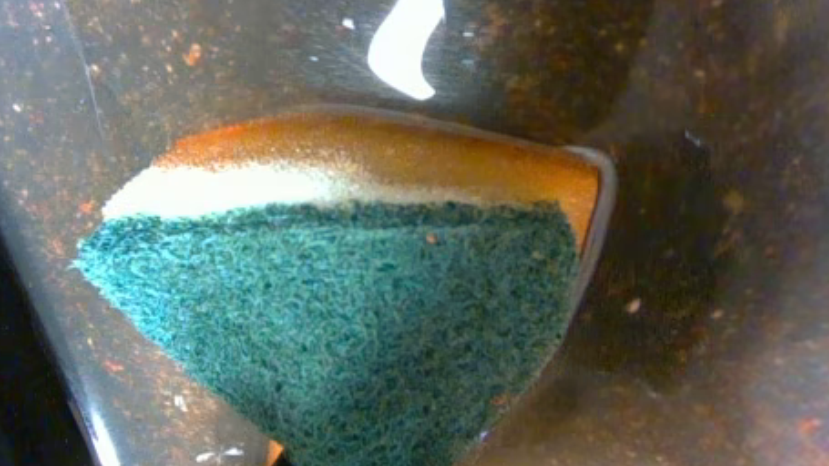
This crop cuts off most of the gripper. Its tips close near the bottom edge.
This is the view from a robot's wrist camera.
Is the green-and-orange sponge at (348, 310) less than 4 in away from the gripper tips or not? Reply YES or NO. YES
